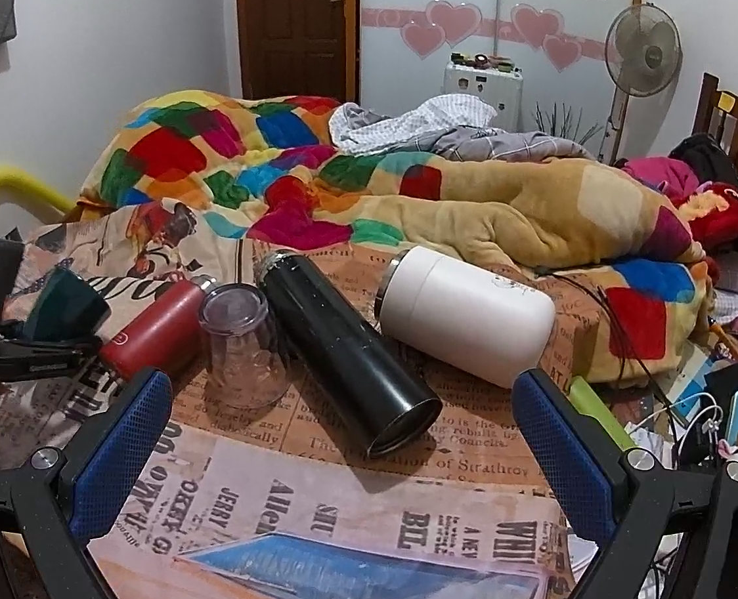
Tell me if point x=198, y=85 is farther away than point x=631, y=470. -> Yes.
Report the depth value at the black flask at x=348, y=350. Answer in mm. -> About 286 millimetres.
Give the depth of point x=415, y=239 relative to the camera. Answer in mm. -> About 666 millimetres.
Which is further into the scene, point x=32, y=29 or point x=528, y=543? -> Point x=32, y=29.
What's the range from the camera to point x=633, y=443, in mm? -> About 402 millimetres.
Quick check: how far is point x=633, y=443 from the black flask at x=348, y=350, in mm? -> About 391 millimetres.
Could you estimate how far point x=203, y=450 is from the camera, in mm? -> About 282 millimetres.
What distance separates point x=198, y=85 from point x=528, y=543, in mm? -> About 2726 millimetres.
